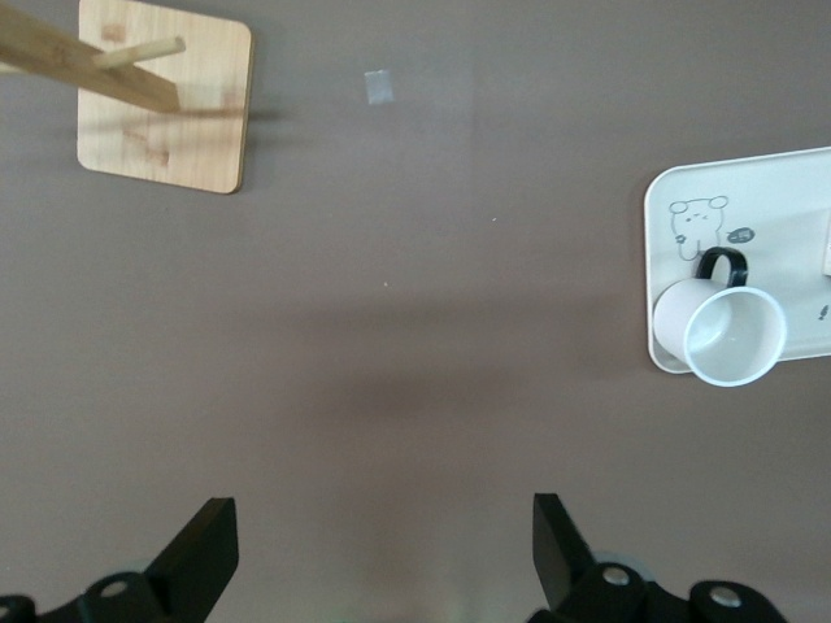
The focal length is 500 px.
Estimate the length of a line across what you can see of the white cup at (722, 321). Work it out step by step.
Actual span ~ 11.3 cm
Edges: (683, 281), (769, 369)
Apparent span = sqrt((769 - 683)**2 + (369 - 281)**2) = 123 px
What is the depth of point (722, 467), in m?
0.581
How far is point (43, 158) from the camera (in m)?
0.505
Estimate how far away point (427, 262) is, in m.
0.528
